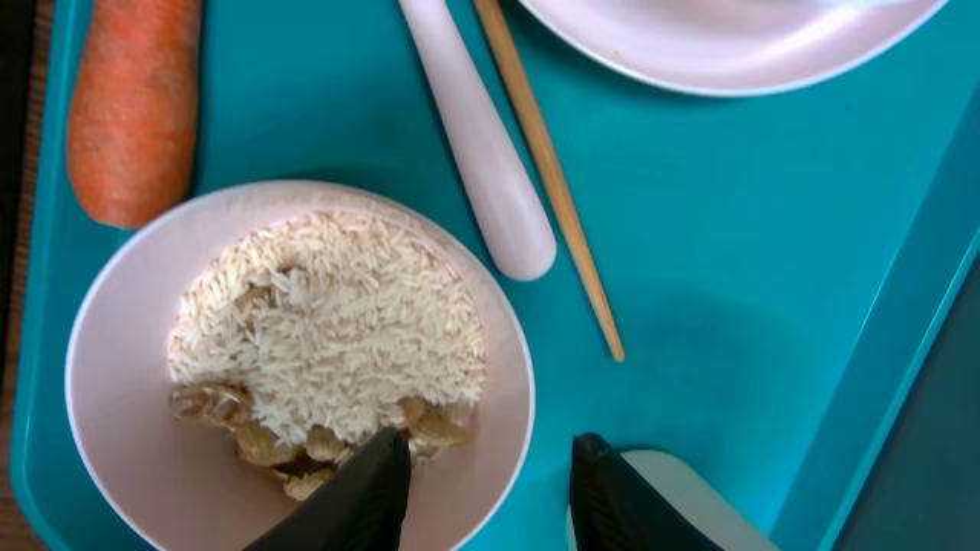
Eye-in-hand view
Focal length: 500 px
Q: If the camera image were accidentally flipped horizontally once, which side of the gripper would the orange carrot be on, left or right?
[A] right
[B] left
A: [A]
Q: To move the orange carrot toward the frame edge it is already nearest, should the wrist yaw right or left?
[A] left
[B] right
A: [B]
